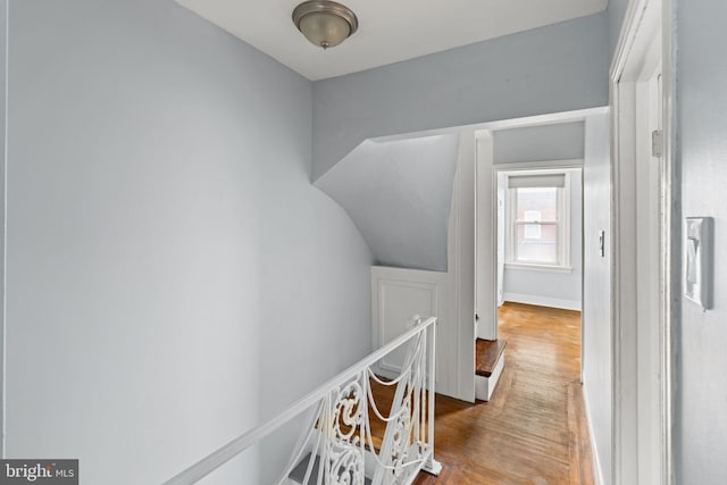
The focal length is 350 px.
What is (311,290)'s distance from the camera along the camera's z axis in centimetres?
235

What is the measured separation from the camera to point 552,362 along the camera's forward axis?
3344mm

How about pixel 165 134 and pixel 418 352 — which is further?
pixel 418 352

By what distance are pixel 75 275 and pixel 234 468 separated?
50.7 inches

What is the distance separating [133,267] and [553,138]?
3623 mm

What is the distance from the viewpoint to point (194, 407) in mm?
1610

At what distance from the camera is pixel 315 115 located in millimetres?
2246

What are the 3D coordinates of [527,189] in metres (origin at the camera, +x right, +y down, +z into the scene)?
(2.56, -0.83, 5.41)

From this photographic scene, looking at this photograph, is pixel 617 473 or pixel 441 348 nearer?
pixel 617 473

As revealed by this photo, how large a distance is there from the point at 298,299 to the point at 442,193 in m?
1.32

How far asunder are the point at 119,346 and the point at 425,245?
2131mm

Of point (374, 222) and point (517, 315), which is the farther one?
point (517, 315)

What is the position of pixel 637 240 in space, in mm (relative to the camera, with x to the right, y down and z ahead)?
(920, -8, 1163)

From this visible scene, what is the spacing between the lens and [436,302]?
285cm

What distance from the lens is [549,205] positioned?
5.28 m

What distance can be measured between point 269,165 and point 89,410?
135 centimetres

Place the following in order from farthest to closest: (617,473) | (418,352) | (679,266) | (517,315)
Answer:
(517,315) > (418,352) > (617,473) > (679,266)

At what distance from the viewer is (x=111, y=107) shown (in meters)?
1.27

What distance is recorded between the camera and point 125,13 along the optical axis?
1.30 m

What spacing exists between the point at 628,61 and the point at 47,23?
6.04 feet

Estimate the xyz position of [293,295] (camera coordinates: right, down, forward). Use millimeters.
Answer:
(-442, 338, 2193)

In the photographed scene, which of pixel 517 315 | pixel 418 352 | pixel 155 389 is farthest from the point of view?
pixel 517 315

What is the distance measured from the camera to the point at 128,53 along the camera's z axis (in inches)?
51.8
